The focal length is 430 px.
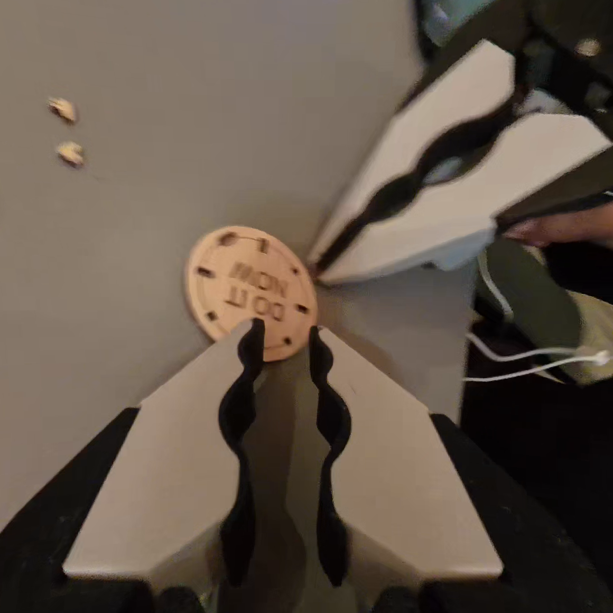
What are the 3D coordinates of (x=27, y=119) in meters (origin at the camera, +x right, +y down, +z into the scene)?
(-0.086, -0.055, 0.140)

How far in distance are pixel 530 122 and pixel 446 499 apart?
0.140m

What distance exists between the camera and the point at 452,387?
0.687ft

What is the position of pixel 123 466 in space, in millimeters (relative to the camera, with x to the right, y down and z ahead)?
(-35, 31, 76)

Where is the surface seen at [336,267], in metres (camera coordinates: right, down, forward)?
(0.012, -0.013, 0.172)

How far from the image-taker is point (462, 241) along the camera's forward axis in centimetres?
16.0

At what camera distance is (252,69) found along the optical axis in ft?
0.680

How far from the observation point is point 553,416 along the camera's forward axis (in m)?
0.236

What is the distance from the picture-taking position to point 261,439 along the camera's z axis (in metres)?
0.142

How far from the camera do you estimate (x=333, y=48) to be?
0.249m

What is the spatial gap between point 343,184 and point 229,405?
0.482ft

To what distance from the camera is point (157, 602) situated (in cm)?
5.5

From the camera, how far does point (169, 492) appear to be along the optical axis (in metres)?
0.071

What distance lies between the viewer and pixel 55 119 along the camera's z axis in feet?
0.476
